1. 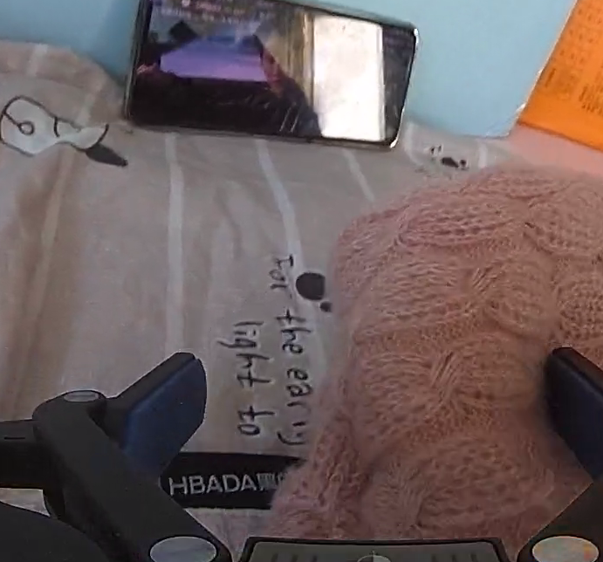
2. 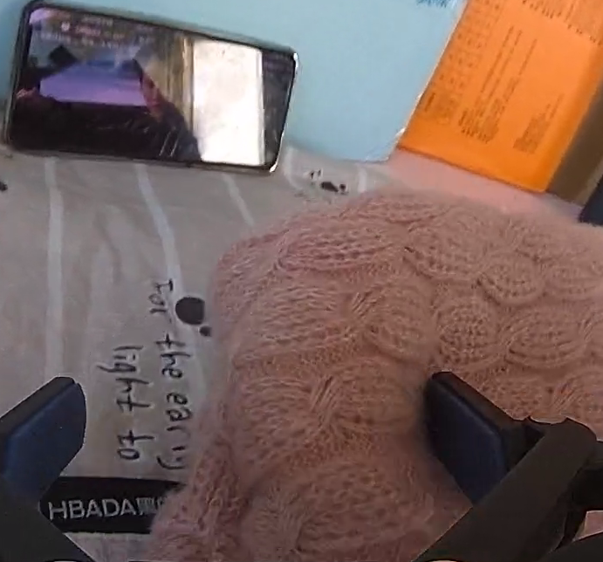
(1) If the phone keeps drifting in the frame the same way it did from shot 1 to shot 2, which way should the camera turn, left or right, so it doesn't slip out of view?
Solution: Left
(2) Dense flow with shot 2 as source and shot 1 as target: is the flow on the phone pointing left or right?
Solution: Right
